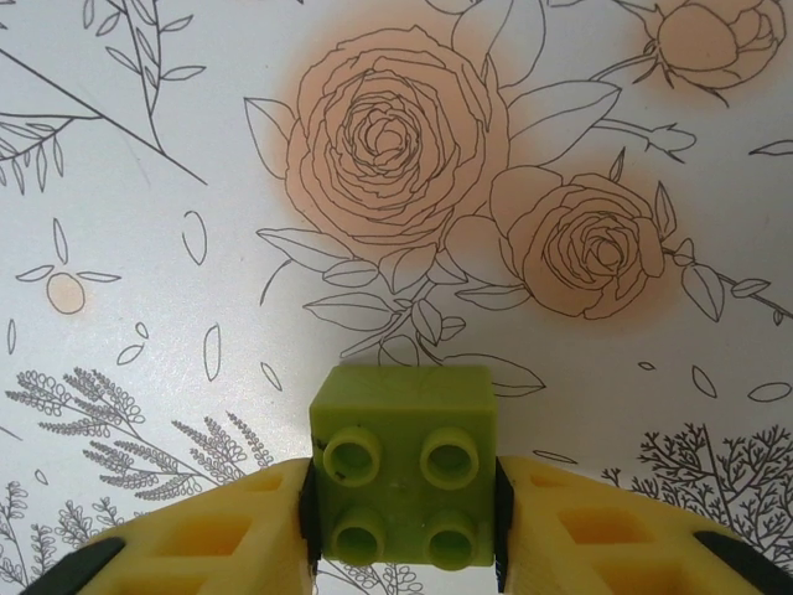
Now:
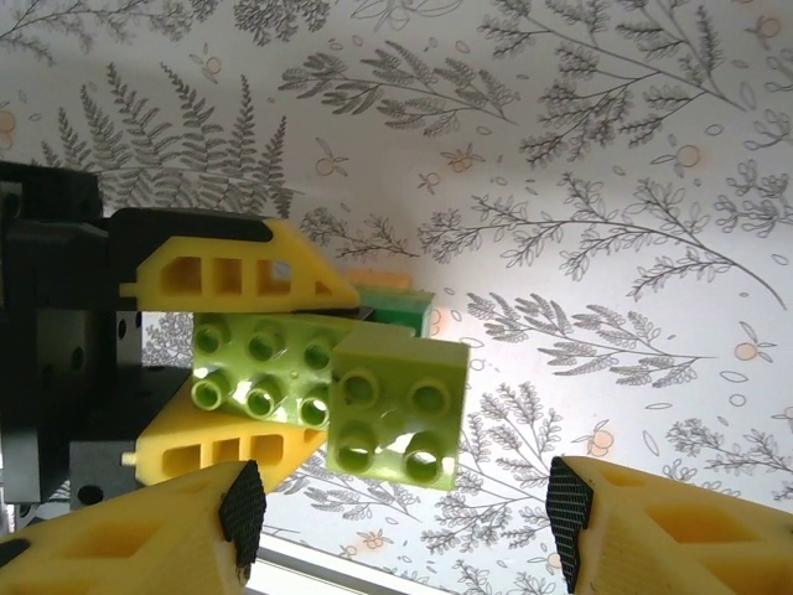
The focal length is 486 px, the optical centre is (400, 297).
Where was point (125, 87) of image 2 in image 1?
out of view
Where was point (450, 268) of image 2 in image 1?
out of view
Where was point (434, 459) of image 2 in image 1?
moved
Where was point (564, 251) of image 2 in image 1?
out of view
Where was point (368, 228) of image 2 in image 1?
out of view
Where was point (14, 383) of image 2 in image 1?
out of view
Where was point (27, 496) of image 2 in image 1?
out of view
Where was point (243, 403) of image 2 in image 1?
out of view
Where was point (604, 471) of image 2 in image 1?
on the gripper
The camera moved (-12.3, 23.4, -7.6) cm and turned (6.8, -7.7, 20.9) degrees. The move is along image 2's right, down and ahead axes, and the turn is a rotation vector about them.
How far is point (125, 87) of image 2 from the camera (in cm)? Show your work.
Same point in image 1: out of view, so can't triangulate
Estimated depth ≈ 24.1 cm
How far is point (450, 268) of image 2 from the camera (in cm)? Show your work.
Same point in image 1: out of view, so can't triangulate
Estimated depth ≈ 22.9 cm
